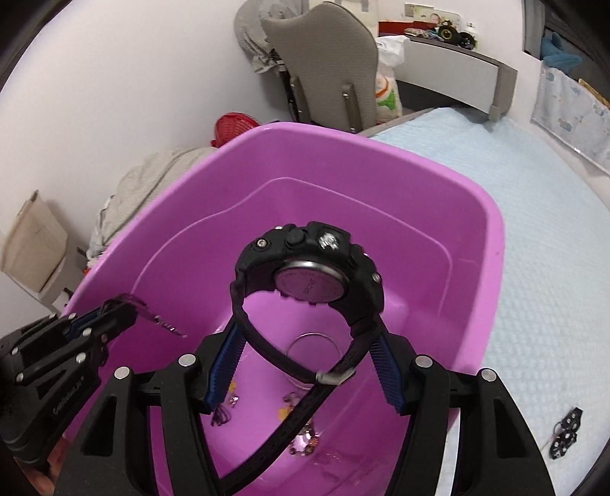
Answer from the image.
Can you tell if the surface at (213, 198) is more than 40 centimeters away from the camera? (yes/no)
no
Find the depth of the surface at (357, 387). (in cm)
about 23.4 centimeters
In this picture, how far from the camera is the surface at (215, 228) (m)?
about 0.233 meters
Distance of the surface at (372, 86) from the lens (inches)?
about 19.8 inches
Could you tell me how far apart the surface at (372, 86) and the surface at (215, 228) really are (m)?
about 0.597 meters
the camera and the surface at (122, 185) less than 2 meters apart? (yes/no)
yes
